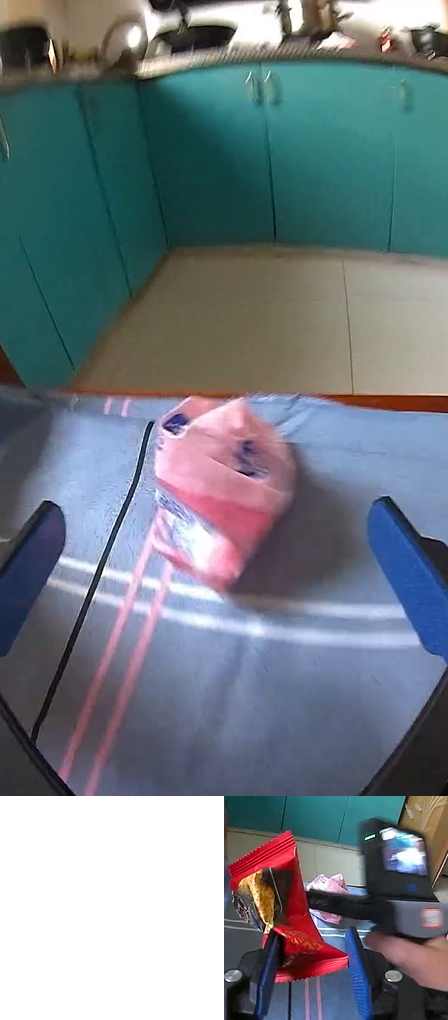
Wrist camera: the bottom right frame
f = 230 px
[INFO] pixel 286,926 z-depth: 11.5 cm
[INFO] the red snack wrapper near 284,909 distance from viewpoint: 11.7 cm
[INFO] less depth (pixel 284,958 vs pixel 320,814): pixel 284,958
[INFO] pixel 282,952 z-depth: 10.9 cm
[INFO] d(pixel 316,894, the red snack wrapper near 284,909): 12.8 cm
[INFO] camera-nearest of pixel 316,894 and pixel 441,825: pixel 316,894
